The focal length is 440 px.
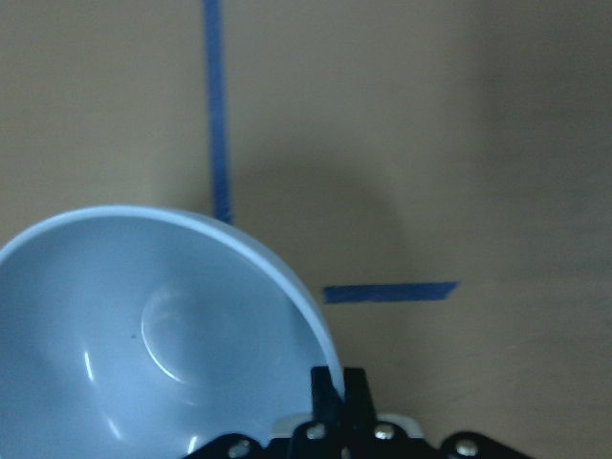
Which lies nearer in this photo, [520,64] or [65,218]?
[65,218]

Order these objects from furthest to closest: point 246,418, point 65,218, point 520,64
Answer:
point 520,64 > point 246,418 > point 65,218

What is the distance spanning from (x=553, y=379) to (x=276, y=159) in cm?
19.8

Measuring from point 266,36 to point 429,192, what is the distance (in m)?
0.123

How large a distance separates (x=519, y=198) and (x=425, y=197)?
50 mm

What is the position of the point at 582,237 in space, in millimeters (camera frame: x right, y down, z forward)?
(147, 5, 237)

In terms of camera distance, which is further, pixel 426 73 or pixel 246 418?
pixel 426 73

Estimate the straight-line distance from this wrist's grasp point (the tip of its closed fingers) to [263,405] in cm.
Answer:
4.7

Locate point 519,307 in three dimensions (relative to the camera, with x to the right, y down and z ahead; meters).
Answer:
(0.116, 0.044, 0.245)

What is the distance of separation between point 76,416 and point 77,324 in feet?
0.124

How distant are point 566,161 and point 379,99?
10.4 cm

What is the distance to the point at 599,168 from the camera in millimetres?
233

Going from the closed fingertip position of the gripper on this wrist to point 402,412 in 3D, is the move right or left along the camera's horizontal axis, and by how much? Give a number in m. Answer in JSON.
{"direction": "right", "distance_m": 0.042}

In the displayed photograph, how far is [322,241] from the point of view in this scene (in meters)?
0.250

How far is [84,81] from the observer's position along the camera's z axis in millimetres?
251

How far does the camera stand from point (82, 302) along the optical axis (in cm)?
17.7

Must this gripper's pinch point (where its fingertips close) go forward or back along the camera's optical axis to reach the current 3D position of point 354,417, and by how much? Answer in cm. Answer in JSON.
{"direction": "back", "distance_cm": 3.6}

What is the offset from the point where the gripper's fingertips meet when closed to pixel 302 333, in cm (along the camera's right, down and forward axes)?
(-1.5, -1.6, 2.0)

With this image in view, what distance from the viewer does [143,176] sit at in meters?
0.254

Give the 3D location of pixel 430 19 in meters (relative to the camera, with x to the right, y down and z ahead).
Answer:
(0.063, -0.110, 0.232)

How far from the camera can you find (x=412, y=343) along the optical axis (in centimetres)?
25.2

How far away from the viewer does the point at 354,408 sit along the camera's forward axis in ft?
0.419

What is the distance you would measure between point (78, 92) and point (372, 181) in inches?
6.86

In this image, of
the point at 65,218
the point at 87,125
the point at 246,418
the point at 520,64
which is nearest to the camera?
the point at 65,218

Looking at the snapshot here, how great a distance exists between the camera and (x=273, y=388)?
189 millimetres

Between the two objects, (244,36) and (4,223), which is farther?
(4,223)

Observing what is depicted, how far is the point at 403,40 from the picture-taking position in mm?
234
